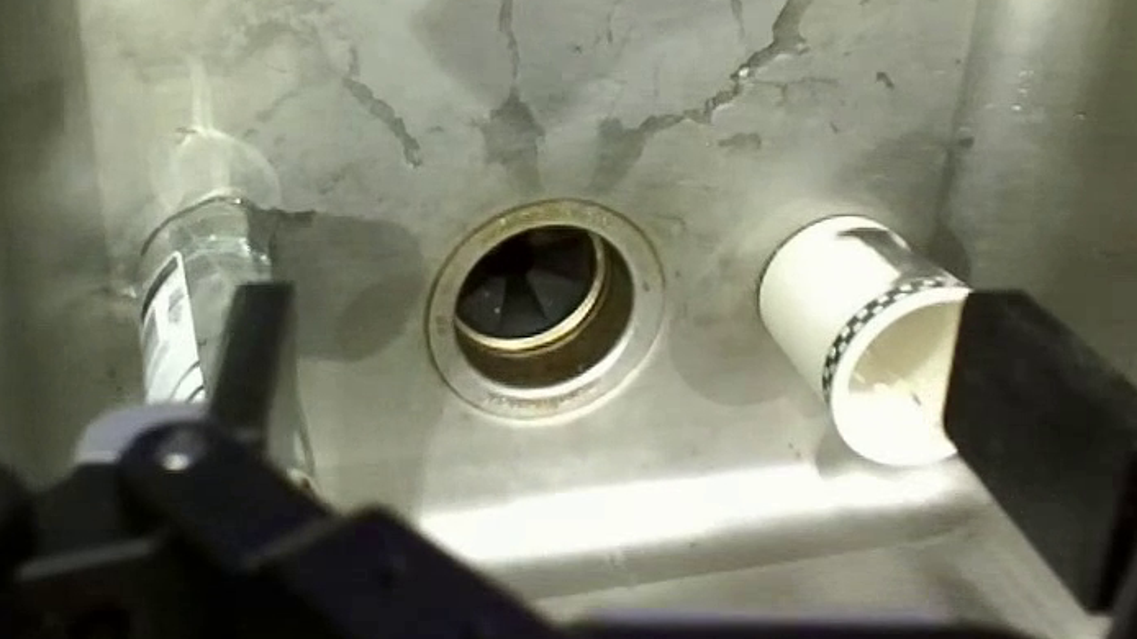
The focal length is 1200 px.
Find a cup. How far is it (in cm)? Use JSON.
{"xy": [859, 302], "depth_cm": 50.3}
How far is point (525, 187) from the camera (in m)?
0.534
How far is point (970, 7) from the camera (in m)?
0.531
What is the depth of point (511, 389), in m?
0.584
